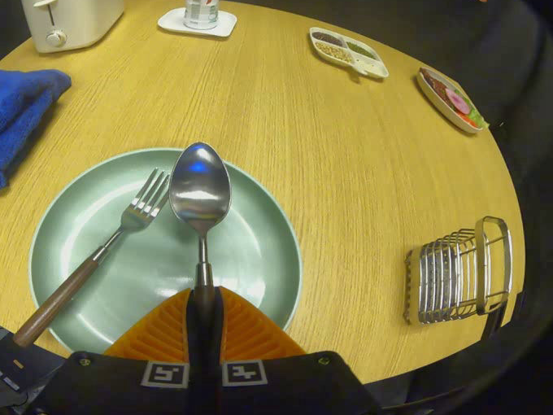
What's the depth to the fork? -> I'd estimate 5.4 inches.
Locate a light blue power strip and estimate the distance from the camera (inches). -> I'd need a view that shows the light blue power strip, and this one doesn't.
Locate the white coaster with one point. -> column 174, row 21
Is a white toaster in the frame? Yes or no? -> yes
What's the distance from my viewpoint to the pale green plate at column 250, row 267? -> It's 7.8 inches away.
